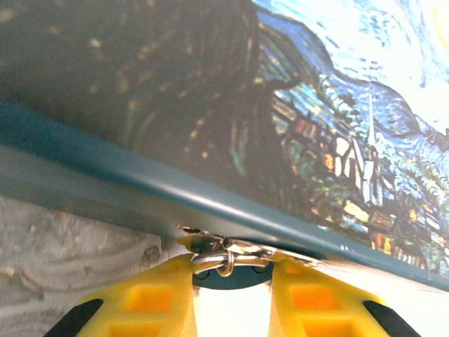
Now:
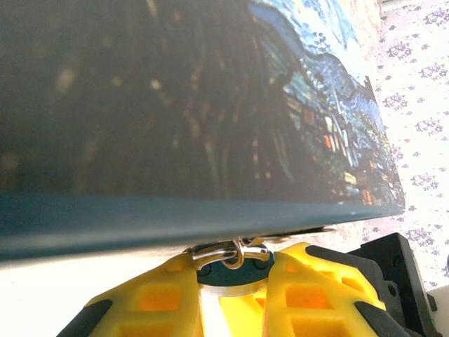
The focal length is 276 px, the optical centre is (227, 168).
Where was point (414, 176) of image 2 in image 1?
out of view
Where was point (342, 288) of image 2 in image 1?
moved
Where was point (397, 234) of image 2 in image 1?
out of view
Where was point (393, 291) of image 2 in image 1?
out of view
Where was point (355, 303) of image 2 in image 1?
on the gripper
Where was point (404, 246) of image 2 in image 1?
out of view
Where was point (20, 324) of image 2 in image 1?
out of view
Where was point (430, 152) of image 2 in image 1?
out of view
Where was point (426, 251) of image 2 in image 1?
out of view
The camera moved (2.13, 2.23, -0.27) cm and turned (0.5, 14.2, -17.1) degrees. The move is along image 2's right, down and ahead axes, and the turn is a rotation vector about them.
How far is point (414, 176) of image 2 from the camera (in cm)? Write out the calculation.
Same point in image 1: out of view, so can't triangulate
Depth: about 58.3 cm
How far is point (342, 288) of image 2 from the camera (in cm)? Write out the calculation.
Same point in image 1: it moved, so can't triangulate
Depth: about 6.8 cm
